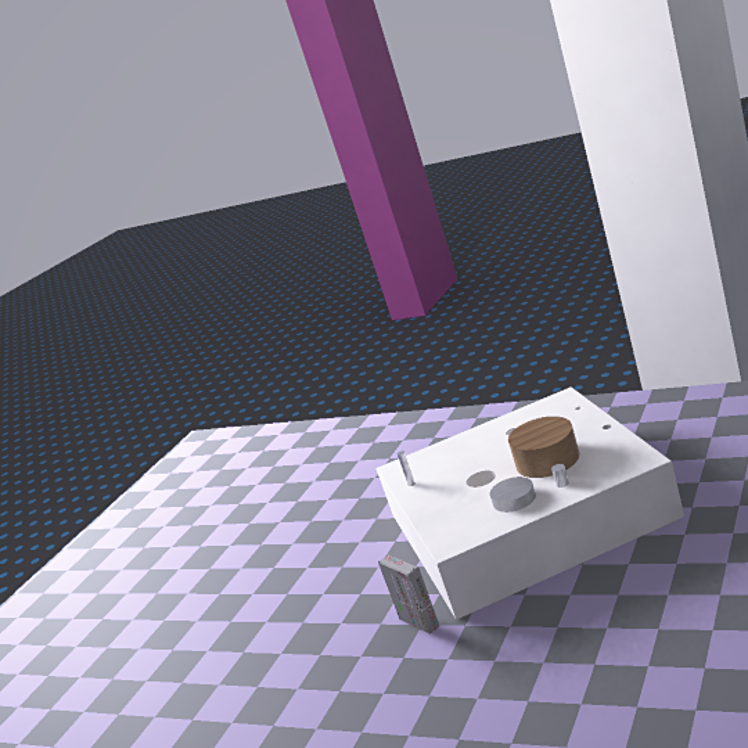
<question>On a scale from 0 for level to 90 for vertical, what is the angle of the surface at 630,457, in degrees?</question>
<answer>0 degrees.</answer>
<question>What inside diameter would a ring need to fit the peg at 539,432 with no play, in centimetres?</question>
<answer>5 cm.</answer>
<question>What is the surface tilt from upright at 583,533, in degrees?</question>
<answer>0 degrees.</answer>
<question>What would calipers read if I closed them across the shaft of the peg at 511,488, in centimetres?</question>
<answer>3 cm.</answer>
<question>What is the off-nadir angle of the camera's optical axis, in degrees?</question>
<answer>69 degrees.</answer>
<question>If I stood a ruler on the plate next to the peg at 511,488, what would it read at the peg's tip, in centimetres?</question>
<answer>1 cm.</answer>
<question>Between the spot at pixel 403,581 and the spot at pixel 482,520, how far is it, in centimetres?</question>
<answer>8 cm.</answer>
